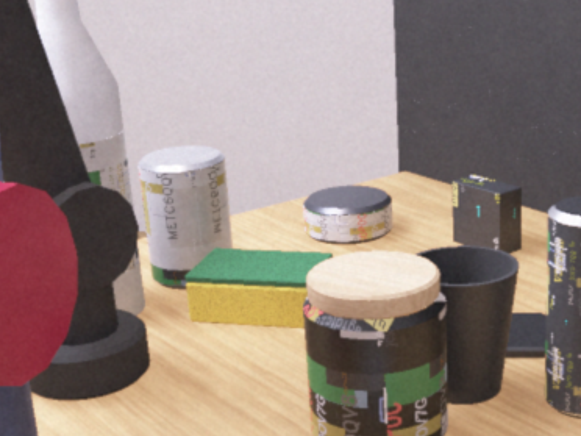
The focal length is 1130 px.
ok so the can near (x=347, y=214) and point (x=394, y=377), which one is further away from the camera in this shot The farther one is the can near (x=347, y=214).
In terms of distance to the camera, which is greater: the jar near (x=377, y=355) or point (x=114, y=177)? Point (x=114, y=177) is deeper.
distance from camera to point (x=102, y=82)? The camera is 86.5 cm from point (x=102, y=82).
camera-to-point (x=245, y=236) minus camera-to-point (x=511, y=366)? 31.3 cm more distance.
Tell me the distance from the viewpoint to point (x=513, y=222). About 99.6 cm.
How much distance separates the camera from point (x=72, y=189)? 74.7 cm, roughly.
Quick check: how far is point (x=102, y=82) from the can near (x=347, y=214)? Roughly 28.2 cm in a straight line.
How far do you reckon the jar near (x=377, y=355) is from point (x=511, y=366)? It comes to 17.9 cm.
